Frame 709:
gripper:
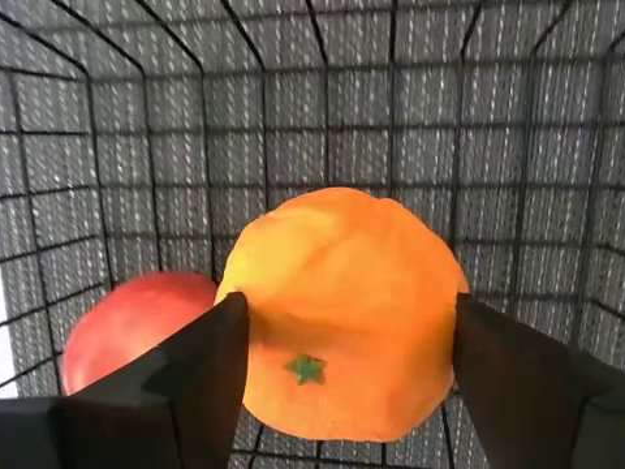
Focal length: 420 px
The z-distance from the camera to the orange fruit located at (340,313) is 0.102 meters.
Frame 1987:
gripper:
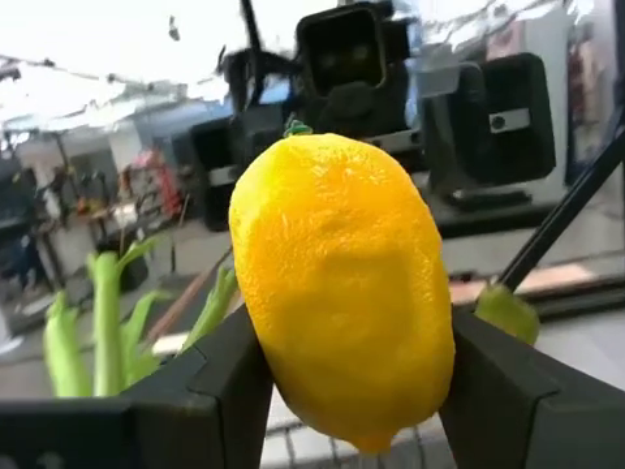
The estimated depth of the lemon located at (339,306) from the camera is 0.076 meters.
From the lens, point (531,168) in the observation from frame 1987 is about 0.207 meters away.
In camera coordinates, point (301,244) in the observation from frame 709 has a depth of 0.107 meters.
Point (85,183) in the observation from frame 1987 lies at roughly 3.927 meters from the camera.
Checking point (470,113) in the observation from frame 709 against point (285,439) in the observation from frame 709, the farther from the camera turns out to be point (285,439) in the observation from frame 709.
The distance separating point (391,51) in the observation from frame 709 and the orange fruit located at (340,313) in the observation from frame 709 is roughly 0.128 meters.
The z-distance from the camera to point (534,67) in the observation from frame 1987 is 0.199 meters.
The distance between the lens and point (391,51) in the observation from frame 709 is 0.180 meters.
